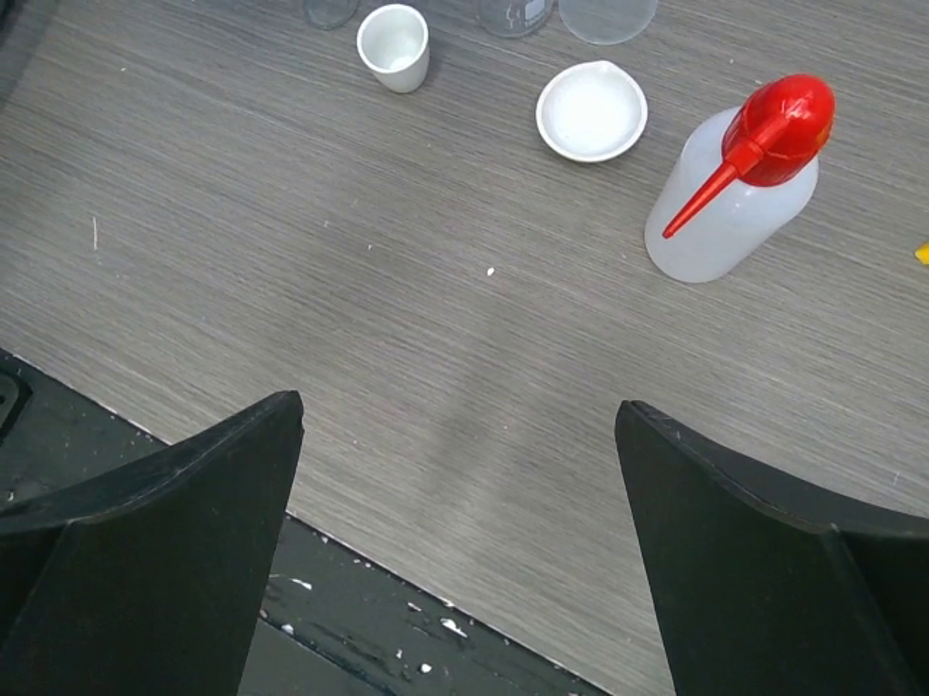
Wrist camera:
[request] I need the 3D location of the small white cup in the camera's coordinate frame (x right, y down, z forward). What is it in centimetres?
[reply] (-4.7, -20.0, 35.9)
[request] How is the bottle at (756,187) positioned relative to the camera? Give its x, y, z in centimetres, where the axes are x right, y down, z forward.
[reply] (12.0, -6.6, 23.2)
